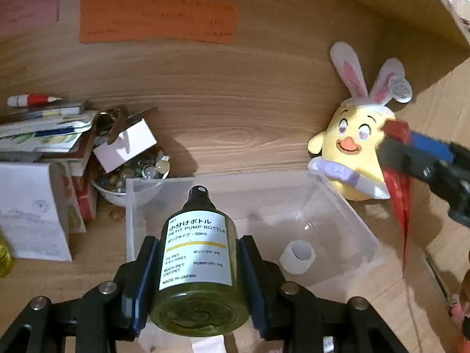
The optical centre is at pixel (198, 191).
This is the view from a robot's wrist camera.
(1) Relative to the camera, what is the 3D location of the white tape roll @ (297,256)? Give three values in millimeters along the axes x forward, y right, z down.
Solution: 261, 117, 87
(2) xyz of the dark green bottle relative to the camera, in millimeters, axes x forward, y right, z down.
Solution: 78, -1, 38
